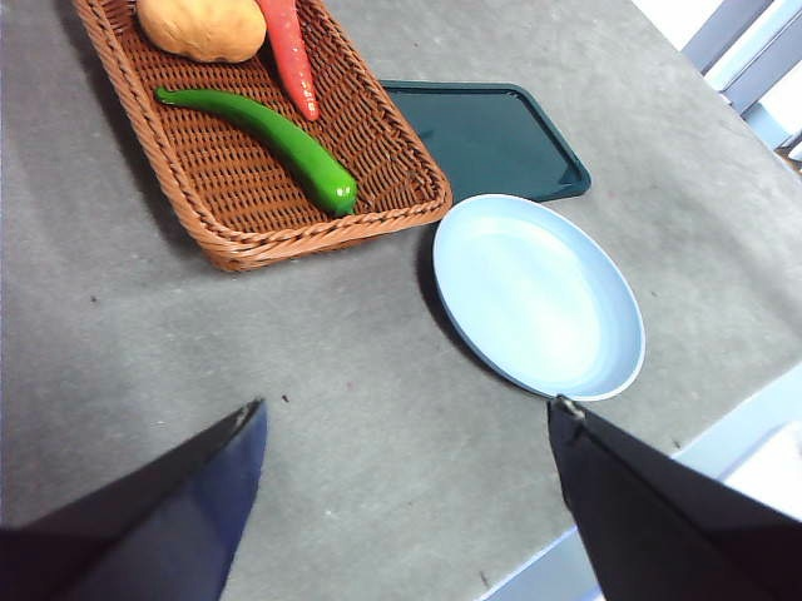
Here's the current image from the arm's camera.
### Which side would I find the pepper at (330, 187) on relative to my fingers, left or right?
left

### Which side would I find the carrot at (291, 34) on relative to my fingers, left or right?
left

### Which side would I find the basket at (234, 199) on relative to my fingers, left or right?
left

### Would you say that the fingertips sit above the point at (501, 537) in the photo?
yes

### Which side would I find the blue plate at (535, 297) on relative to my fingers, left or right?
right

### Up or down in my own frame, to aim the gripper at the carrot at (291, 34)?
up

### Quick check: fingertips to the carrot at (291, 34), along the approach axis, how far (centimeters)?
38.5 centimeters

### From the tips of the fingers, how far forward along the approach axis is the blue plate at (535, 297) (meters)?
0.342 meters

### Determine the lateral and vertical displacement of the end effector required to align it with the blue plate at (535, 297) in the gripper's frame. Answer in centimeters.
10.7 centimeters right / 9.5 centimeters down

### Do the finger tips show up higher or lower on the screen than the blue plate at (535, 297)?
lower

